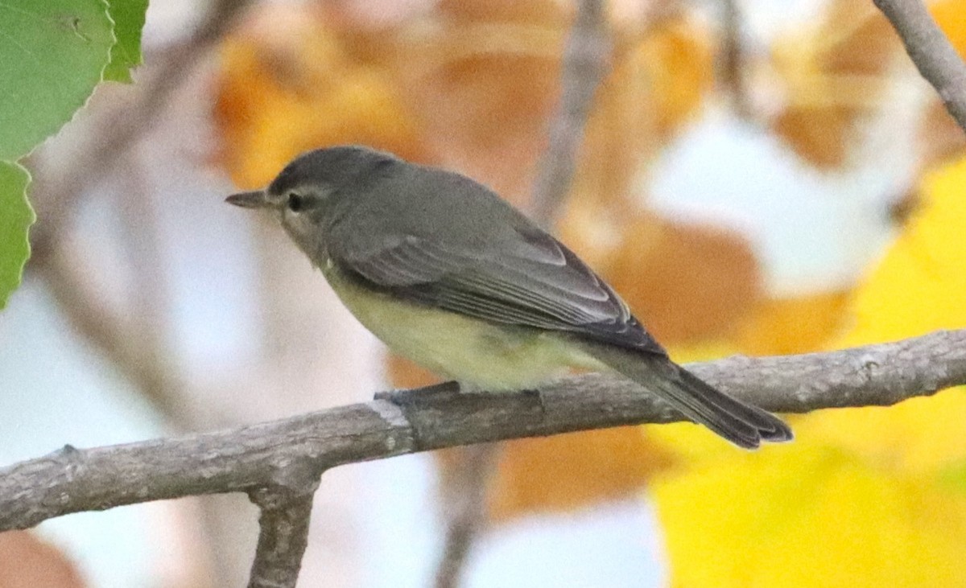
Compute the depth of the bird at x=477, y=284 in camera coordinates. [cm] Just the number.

33.5

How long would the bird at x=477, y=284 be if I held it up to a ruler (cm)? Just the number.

11.2

